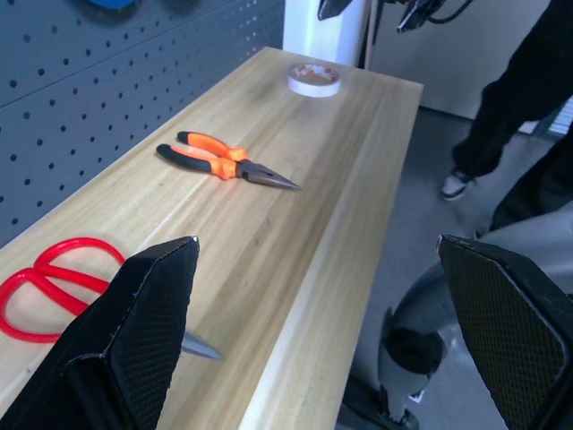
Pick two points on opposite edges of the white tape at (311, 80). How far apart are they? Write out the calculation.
Physical size ≈ 7.7 cm
Endpoints: (288, 80), (339, 80)
Size in pixels = 339 - 288 = 51 px
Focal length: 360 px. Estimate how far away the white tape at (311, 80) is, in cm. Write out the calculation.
Distance = focal length · physical size / size in pixels = 360 · 7.7 / 51 = 54.4 cm
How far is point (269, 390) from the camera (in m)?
0.229
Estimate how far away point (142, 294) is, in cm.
6.8
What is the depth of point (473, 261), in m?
0.086
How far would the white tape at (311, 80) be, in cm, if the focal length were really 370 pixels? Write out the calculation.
Distance = focal length · physical size / size in pixels = 370 · 7.7 / 51 = 55.9 cm
